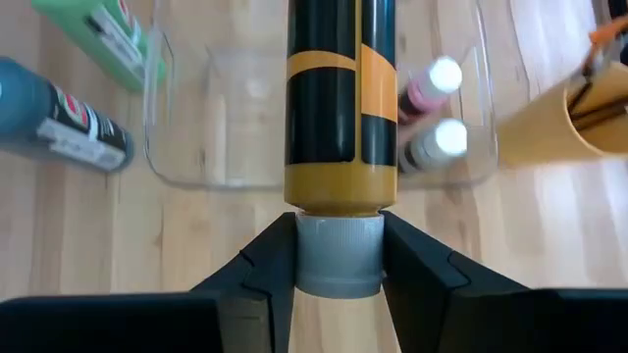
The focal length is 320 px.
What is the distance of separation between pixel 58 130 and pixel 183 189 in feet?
0.398

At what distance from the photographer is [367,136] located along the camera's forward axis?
0.088 meters

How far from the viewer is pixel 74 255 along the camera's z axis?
0.961 feet

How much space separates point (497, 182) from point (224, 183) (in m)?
0.292

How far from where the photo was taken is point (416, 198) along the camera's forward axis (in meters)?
0.335

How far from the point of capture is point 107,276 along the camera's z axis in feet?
0.962

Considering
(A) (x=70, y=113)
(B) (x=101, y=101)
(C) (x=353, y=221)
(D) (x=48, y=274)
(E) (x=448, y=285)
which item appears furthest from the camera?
(B) (x=101, y=101)

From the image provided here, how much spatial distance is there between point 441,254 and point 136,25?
290 millimetres

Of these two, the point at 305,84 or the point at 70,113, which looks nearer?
the point at 305,84

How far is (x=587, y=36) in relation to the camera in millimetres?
387

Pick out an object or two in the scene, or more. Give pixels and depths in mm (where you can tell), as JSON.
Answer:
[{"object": "clear plastic tray", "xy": [178, 167]}, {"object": "black-and-ochre paint bottle", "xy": [340, 118], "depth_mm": 86}]

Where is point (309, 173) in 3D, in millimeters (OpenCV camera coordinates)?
(-1, 0, 88)

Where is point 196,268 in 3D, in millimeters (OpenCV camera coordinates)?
(-110, 90, 302)

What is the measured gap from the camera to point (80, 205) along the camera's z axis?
0.985 feet

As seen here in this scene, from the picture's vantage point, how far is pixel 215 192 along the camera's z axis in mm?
315

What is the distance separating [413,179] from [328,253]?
272mm

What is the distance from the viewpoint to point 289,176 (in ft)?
0.303

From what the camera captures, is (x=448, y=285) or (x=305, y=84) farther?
(x=305, y=84)
